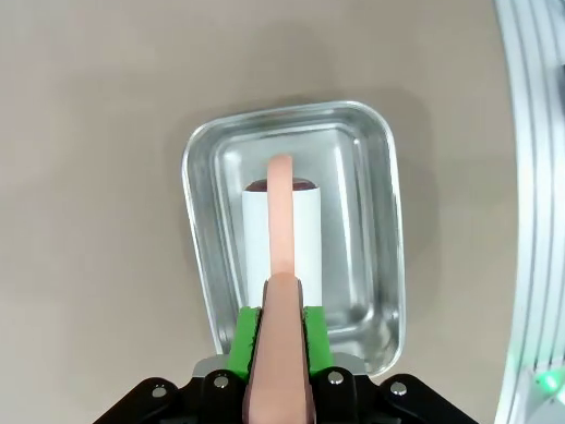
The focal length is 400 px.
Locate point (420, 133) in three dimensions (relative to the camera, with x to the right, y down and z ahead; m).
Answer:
(0.102, -0.059, 0.279)

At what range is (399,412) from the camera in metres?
0.096

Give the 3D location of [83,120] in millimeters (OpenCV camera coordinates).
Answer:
(-156, -73, 280)

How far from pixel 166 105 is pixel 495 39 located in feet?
0.858

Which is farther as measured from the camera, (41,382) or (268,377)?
(41,382)

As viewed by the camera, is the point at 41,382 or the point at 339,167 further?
the point at 41,382

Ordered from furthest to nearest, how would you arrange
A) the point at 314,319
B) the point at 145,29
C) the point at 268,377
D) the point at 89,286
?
1. the point at 89,286
2. the point at 145,29
3. the point at 314,319
4. the point at 268,377

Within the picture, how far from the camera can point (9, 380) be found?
0.328 metres

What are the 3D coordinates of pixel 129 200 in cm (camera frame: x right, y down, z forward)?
(-11.8, -1.0, 29.1)

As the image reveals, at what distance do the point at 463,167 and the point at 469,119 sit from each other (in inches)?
1.48

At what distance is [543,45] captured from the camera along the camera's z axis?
39.7 centimetres

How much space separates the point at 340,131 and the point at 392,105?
4.4 centimetres

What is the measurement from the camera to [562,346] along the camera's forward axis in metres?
0.473

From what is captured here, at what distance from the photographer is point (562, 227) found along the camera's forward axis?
1.442 feet

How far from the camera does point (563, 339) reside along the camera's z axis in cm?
47.1

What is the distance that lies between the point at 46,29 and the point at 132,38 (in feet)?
0.279

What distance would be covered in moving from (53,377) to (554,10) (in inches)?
28.76

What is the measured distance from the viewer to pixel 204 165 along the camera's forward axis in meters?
0.254

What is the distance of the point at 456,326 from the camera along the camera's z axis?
0.307m

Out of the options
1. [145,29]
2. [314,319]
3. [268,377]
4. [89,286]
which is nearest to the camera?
[268,377]

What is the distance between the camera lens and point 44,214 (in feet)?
0.965

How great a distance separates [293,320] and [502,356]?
0.926ft

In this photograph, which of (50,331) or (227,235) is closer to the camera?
(227,235)
